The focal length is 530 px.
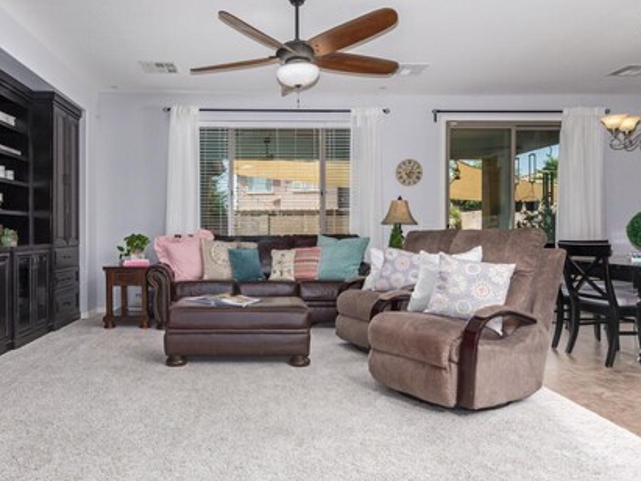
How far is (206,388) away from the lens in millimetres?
3218

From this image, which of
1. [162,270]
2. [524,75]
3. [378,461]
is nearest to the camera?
[378,461]

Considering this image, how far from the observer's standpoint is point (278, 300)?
13.7 ft

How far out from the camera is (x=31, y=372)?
3.48 metres

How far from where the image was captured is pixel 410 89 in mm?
6673

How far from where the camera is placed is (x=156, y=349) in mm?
4306

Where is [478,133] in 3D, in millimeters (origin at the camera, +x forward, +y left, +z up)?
(7261, -2049, 1420)

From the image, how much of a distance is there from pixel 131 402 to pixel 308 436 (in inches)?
42.8

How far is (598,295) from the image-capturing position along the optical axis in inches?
173

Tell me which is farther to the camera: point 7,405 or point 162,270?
point 162,270

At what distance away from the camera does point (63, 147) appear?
4997mm

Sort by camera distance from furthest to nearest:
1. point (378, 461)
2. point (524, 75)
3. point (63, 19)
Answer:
point (524, 75) > point (63, 19) > point (378, 461)

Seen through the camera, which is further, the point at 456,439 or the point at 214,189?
the point at 214,189

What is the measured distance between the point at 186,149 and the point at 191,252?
1475 millimetres

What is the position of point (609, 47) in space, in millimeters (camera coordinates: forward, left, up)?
(5308, -2690, 1823)

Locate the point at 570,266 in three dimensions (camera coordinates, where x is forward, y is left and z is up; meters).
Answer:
(4.44, -1.94, -0.20)

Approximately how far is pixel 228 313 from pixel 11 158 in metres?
2.79

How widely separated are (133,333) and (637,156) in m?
6.60

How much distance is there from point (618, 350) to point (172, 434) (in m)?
3.61

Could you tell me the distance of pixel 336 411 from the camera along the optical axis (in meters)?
2.85

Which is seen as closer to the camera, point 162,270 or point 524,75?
point 162,270

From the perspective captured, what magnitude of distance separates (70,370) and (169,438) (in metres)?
1.55

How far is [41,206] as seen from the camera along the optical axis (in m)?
4.80
